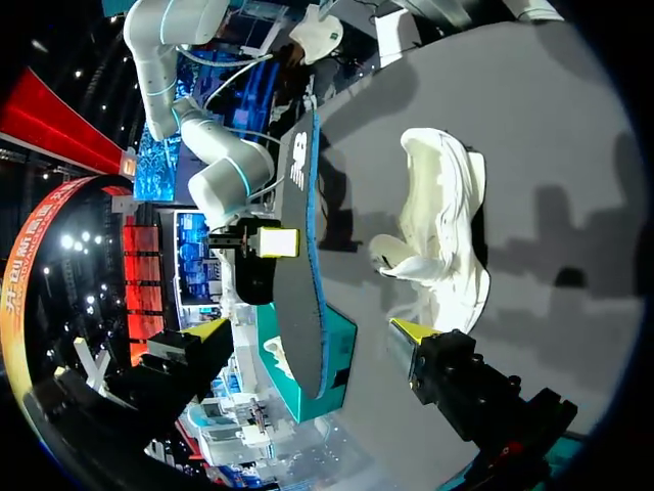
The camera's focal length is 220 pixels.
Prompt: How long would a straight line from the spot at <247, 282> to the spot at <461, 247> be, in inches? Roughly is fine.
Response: I get 10 inches.

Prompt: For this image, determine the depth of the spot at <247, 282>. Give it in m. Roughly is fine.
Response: I'd estimate 0.26 metres.

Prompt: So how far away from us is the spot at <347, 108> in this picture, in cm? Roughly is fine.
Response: It's 49 centimetres away.

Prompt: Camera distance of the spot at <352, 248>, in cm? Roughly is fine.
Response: The depth is 49 centimetres.

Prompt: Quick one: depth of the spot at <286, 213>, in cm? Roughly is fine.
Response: Estimated at 20 centimetres.

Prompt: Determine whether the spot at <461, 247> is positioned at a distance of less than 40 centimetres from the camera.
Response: yes

